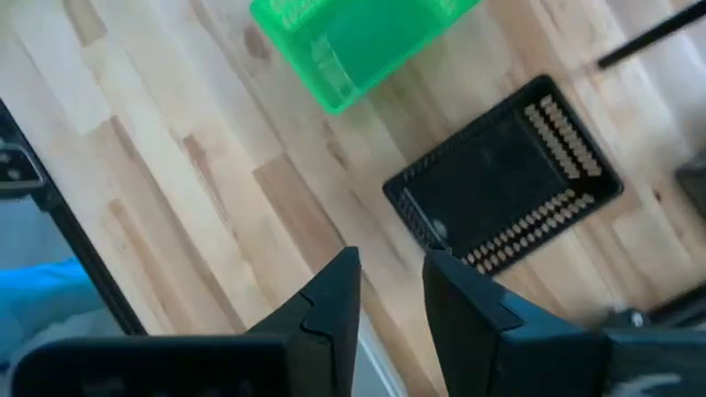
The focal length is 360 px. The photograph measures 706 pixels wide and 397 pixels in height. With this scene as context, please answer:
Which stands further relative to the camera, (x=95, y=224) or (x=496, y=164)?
(x=95, y=224)

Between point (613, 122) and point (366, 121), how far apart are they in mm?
225

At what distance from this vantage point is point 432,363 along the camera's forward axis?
1.153ft

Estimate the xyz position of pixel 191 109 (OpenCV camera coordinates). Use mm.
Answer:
(-164, -89, 350)

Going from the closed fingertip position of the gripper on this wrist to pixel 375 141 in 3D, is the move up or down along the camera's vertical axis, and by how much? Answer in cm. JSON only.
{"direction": "up", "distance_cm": 7.4}

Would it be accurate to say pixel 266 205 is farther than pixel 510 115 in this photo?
Yes

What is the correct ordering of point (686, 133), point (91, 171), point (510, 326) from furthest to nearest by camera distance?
point (91, 171) > point (686, 133) > point (510, 326)

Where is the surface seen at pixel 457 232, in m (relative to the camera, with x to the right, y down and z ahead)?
(0.093, 0.030, 0.338)

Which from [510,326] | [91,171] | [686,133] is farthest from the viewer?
[91,171]

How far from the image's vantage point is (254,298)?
35.9 cm

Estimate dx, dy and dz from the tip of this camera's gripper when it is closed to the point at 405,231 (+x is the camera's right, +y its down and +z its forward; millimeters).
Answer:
(34, 11, 235)

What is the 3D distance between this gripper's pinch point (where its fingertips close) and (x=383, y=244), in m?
0.239

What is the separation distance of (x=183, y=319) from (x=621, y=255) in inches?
16.98

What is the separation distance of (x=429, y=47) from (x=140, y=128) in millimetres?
292

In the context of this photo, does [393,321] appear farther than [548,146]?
Yes

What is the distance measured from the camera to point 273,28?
0.968ft

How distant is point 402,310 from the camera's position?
0.349 metres

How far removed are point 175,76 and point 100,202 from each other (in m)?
0.150

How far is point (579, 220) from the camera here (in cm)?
31.4

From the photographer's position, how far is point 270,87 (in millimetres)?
343

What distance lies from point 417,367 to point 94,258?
1.142 feet

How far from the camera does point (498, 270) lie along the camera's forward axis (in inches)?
13.25

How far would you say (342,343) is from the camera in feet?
0.219

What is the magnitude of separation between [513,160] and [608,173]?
0.242 feet

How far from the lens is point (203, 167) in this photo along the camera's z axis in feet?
1.157

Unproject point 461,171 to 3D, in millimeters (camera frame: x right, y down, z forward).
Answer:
(95, -27, 332)

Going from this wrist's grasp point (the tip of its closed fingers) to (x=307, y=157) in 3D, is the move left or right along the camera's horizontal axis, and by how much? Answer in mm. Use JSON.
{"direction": "left", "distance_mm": 60}
